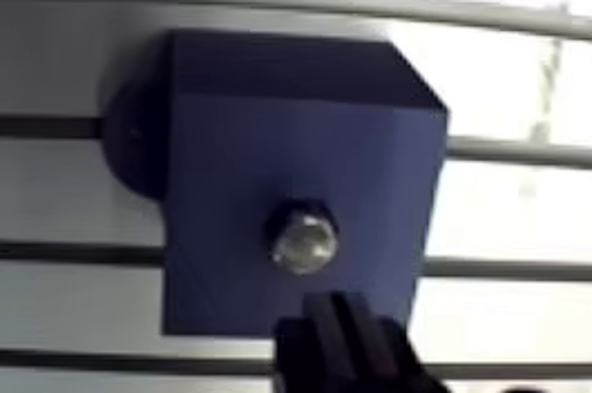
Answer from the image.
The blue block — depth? 22.1 cm
